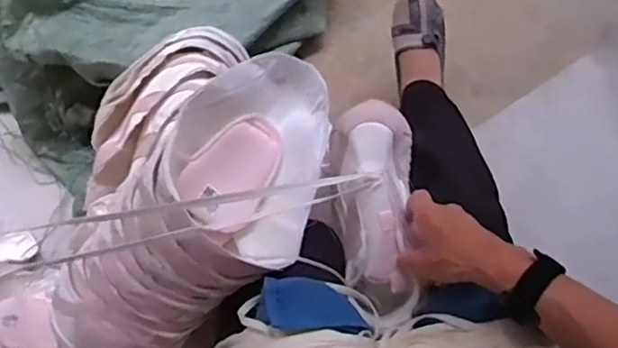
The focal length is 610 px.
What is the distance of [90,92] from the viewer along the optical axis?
1.012m

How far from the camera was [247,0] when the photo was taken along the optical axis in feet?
3.389

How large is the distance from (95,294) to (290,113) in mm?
276

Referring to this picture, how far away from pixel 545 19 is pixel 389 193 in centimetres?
75.9

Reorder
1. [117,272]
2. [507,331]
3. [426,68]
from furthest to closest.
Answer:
[426,68] → [117,272] → [507,331]

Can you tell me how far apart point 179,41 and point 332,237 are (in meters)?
0.355

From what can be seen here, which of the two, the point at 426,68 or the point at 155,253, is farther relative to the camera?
the point at 426,68

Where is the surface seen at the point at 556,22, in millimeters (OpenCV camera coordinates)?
(491, -301, 1212)

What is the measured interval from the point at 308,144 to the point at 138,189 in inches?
7.13

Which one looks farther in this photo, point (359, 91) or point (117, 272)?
point (359, 91)

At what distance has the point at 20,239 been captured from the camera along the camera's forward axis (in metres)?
1.000

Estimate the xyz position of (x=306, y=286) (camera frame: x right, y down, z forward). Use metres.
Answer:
(-0.002, 0.110, 0.598)

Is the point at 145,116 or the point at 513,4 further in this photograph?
the point at 513,4

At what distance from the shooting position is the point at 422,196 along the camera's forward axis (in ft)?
2.041

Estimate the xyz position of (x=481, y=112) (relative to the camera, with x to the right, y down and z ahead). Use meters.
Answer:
(0.315, -0.113, 1.115)

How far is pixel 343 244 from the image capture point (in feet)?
2.240

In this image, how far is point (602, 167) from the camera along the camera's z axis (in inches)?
38.62

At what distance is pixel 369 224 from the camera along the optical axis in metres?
0.640

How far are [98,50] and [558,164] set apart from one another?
772 mm

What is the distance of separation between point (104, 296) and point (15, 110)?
0.528 m

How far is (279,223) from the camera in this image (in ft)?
2.103

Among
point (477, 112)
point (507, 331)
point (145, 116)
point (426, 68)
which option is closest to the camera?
point (507, 331)

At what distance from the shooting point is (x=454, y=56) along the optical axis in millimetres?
1121
